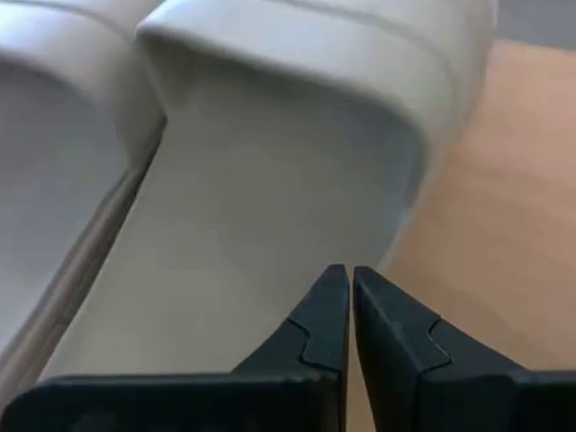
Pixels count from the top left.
Question: Work out how far point (304,355) is from the camera's viewpoint.
Answer: Estimated at 6.2 centimetres.

Question: Out of point (85,4) and point (400,361), which is closer in?
Answer: The closer one is point (400,361).

Question: What's the spatial distance between point (480,368) and point (85,4)?
Answer: Somewhere around 15.8 centimetres.

Question: From the camera's point of view, is point (480,368) more than 2.4 centimetres away? (yes/no)
Answer: yes

